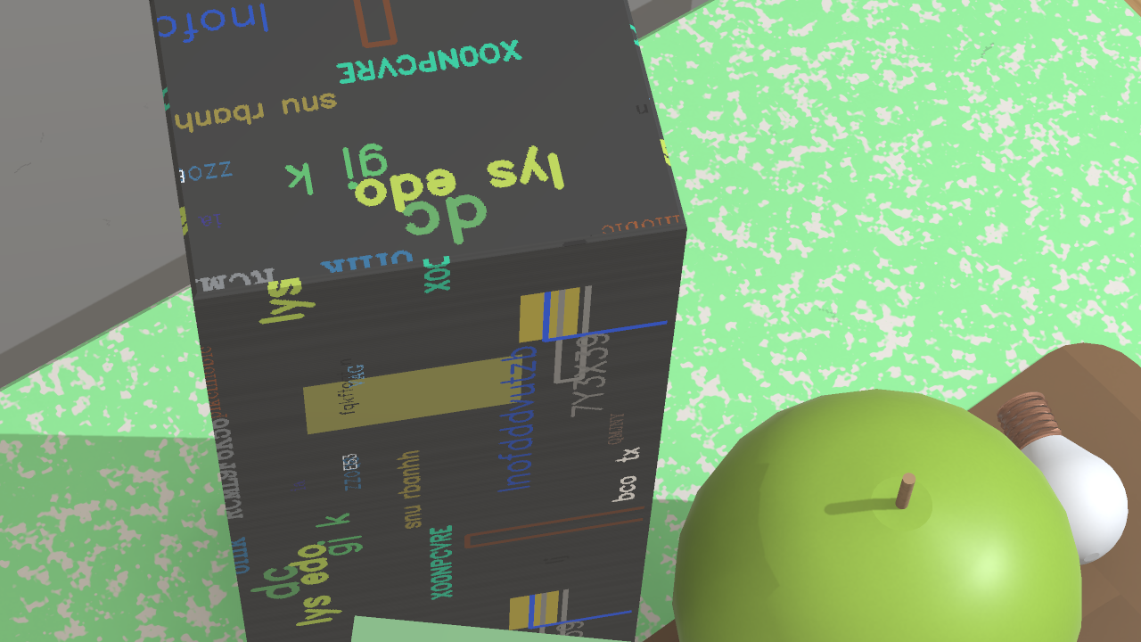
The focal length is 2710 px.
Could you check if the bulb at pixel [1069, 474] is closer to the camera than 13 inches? nope
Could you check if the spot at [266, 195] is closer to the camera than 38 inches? yep
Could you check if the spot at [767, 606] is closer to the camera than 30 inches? yep
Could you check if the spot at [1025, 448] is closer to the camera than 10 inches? nope
